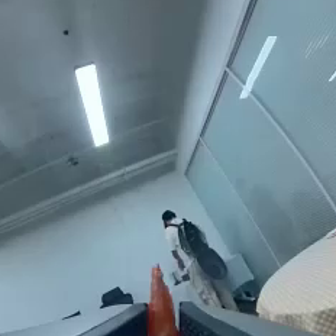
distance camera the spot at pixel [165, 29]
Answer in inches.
103.1 inches
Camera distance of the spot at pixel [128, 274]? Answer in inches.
121.8 inches
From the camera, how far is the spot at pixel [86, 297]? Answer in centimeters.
285.4 centimeters
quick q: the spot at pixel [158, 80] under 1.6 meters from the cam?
No
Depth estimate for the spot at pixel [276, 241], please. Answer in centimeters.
219.4 centimeters
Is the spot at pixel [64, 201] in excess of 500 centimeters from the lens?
No
